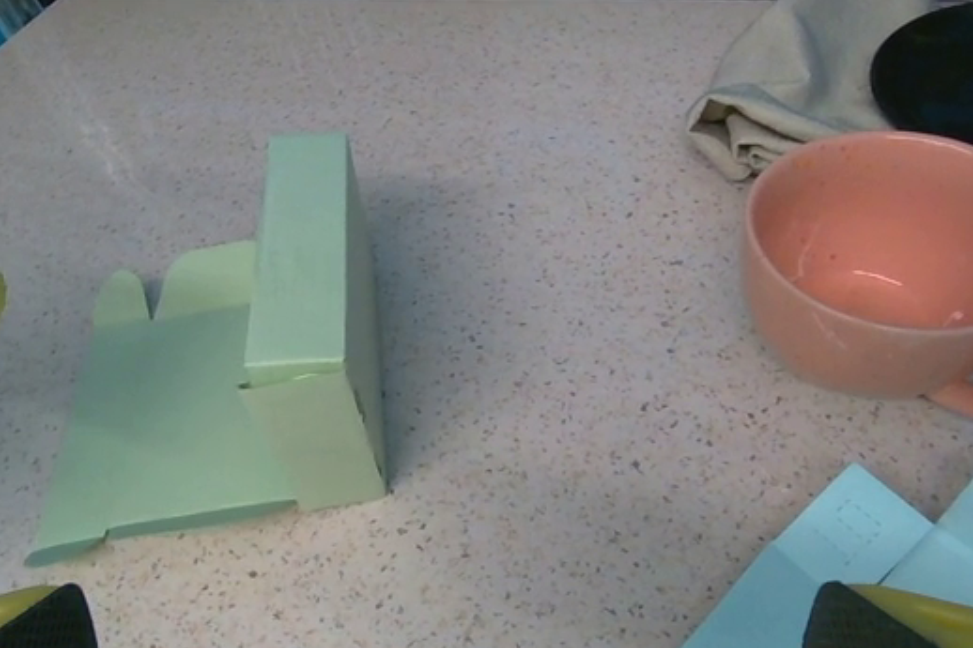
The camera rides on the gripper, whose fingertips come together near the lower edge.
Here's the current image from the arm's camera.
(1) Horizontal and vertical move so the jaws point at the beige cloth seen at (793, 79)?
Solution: The offset is 20.1 centimetres right and 2.6 centimetres up.
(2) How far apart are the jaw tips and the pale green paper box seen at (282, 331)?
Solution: 20.0 centimetres, roughly.
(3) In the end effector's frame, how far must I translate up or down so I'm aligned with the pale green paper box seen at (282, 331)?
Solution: In the tool frame, the vertical correction needed to align with the pale green paper box seen at (282, 331) is 4.5 centimetres down.
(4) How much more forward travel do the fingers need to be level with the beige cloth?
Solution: Roughly 37.8 centimetres ahead of the tips.
